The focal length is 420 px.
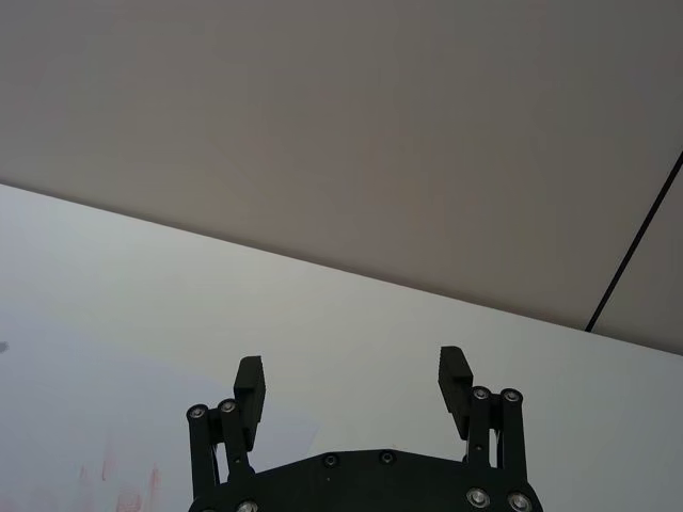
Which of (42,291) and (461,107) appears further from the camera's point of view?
(42,291)

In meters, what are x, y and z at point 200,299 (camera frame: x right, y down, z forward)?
(-0.123, 0.038, 0.371)

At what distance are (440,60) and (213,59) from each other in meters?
0.189

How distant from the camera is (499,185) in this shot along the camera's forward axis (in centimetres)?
32.7

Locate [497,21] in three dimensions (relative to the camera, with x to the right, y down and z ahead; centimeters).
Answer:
(10.1, -15.0, 26.6)

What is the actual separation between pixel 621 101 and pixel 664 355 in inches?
8.58

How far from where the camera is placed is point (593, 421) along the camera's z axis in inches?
11.65

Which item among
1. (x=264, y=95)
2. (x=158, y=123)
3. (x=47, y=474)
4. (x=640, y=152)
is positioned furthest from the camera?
(x=158, y=123)

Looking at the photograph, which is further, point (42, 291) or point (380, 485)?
point (42, 291)

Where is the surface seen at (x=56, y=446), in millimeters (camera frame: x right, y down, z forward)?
(-170, 114, 249)

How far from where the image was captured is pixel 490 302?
0.394 metres

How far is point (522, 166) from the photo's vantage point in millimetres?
313

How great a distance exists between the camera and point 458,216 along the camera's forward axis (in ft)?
1.167

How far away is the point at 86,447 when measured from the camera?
0.250 m

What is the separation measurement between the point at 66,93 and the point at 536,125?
44.8 centimetres

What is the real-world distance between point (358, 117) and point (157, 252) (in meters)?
0.240

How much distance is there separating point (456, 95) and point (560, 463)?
10.16 inches

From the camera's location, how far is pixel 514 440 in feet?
0.444

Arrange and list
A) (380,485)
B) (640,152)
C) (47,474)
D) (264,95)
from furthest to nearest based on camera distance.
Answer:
(264,95) > (640,152) > (47,474) > (380,485)

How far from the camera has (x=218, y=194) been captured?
0.435 meters

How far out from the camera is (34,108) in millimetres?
455

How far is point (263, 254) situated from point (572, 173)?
0.283 meters

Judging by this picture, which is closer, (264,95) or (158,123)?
(264,95)
